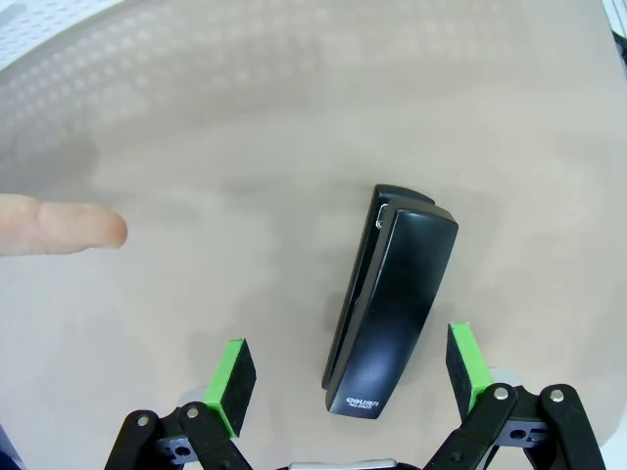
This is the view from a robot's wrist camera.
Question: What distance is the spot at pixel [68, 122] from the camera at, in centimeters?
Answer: It's roughly 18.0cm from the lens.

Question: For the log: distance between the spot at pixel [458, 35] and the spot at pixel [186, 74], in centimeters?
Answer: Somewhere around 15.8cm.

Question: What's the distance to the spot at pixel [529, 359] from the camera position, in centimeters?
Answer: 19.9cm or so.

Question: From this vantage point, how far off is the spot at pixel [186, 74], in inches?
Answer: Estimated at 6.9in.

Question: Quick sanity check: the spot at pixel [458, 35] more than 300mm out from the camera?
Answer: no

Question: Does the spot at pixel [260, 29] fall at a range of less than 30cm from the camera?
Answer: yes

